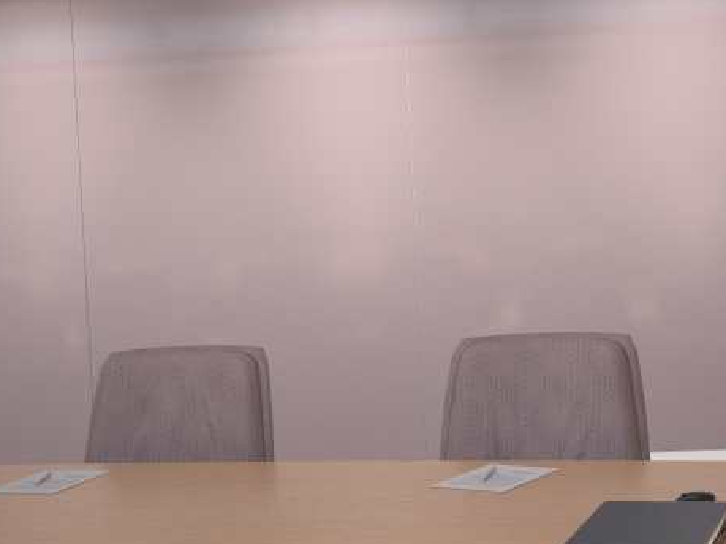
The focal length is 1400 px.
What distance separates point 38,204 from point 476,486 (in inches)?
171

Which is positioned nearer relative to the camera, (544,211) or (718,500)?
(718,500)

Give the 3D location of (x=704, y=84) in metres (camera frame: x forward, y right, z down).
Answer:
(6.14, 1.52, -0.84)

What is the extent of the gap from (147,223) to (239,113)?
0.67m

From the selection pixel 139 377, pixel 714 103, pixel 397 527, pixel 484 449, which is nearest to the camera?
pixel 397 527

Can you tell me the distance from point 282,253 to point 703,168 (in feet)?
6.41

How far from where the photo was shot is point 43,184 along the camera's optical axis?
21.9 feet

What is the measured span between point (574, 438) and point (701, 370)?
2.92 metres

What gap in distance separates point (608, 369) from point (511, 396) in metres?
0.26

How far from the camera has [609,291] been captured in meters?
6.26

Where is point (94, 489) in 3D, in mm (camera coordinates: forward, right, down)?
(2998, -557, 451)

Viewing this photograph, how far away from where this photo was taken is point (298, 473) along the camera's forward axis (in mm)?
3016

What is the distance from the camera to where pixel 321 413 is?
21.4ft

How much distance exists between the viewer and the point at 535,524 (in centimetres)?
241

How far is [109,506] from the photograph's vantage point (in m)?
2.81

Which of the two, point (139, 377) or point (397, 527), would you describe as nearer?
point (397, 527)

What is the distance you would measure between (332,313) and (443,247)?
1.95ft

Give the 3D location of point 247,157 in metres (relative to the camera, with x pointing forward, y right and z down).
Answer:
(6.50, -0.53, -0.53)

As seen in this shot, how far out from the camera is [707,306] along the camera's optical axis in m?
6.20

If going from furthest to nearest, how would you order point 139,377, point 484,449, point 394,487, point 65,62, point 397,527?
point 65,62 > point 139,377 > point 484,449 > point 394,487 > point 397,527

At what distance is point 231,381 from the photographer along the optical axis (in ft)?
12.2

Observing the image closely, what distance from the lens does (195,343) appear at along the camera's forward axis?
21.6 feet

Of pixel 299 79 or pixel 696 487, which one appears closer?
pixel 696 487
